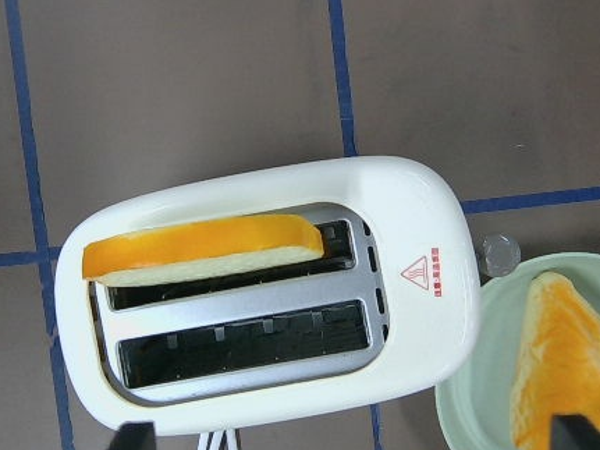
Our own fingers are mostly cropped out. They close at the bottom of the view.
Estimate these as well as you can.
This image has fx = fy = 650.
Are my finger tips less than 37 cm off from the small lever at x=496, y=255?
Yep
